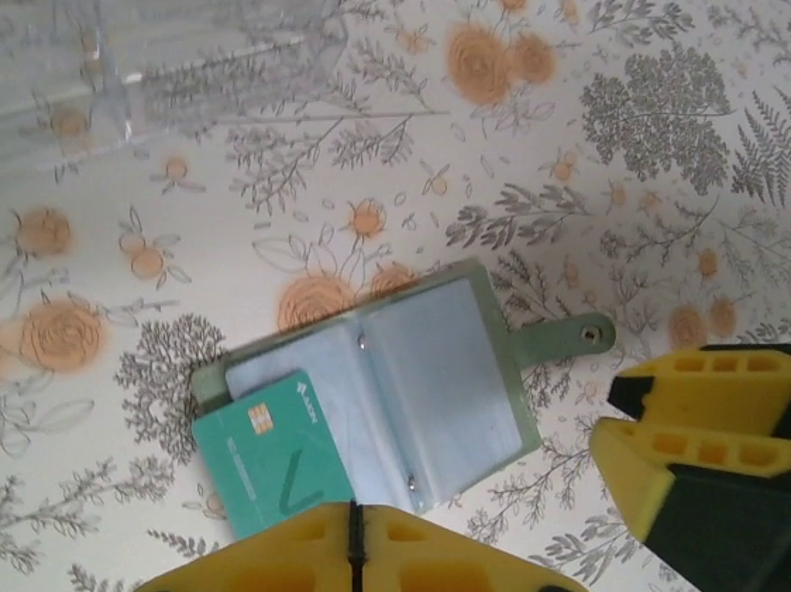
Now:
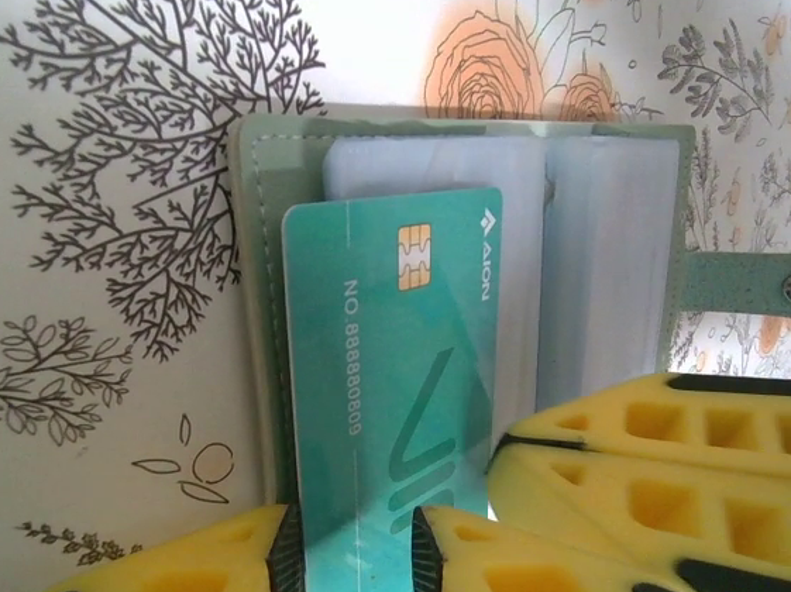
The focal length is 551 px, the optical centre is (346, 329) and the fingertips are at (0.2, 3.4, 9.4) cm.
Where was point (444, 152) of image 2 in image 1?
[283, 356]
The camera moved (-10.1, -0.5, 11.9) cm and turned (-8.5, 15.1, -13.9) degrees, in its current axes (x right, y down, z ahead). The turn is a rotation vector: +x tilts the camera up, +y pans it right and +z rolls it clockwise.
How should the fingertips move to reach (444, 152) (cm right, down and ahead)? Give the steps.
Same point in image 1: (283, 356)
Lens distortion: small
Corrected for the turn = (283, 356) rotated by (8.5, -15.1, 13.9) degrees = (133, 238)
Parallax in x = 133 - 444 = -311 px
Pixels from centre = 133 - 346 = -213 px
Depth = (focal length * move right - pixels from centre * move ahead) / parallax = (551 * (-10.1) - (-213) * 11.9) / (-311) = (-5565.1 - (-2534.7)) / (-311) = -3030.4 / (-311) = 9.7 cm
Right of the camera = (x - centre x) * depth / focal length = (444 - 346) * 9.7 / 551 = 1.7 cm
Down from the camera = (y - centre y) * depth / focal length = (152 - 329) * 9.7 / 551 = -3.1 cm
From the fingertips = (right, down, depth) - fingertips = (1.7, -3.1, 9.7) - (0.2, 3.4, 9.4) = (1.5, -6.5, 0.3) cm
Between the fingers? no
